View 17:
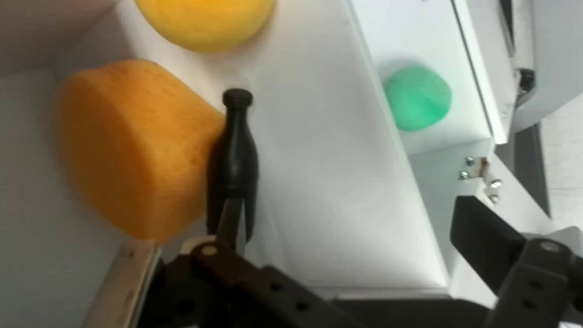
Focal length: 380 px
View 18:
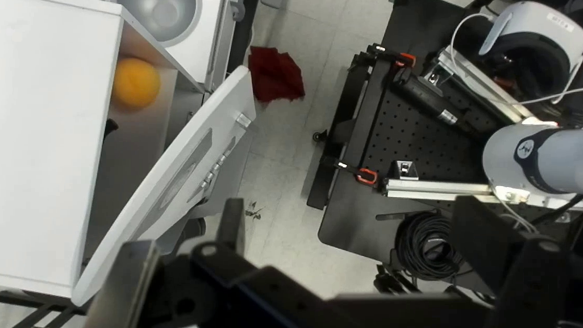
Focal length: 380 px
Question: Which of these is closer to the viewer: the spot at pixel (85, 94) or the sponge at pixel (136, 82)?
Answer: The spot at pixel (85, 94)

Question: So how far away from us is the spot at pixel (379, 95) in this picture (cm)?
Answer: About 86.0 cm

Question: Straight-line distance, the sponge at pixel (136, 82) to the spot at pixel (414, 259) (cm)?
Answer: About 67.3 cm

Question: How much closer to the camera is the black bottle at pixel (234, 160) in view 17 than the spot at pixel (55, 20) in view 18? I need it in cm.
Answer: 8.9 cm

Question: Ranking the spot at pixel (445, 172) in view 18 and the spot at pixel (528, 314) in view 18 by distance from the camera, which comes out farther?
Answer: The spot at pixel (445, 172) in view 18

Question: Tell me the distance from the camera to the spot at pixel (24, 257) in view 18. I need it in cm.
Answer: About 32.2 cm

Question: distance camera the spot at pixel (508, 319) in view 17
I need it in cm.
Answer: About 7.8 cm

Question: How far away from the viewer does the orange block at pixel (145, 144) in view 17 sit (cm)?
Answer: About 21.3 cm

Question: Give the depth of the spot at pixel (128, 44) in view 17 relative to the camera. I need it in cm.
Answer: About 27.3 cm

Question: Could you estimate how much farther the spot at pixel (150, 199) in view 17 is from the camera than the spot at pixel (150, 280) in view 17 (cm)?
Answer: About 12.9 cm

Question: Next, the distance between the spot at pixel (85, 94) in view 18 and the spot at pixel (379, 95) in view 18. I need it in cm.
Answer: About 66.1 cm

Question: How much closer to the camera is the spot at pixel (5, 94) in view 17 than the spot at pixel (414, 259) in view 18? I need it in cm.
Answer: 55.5 cm

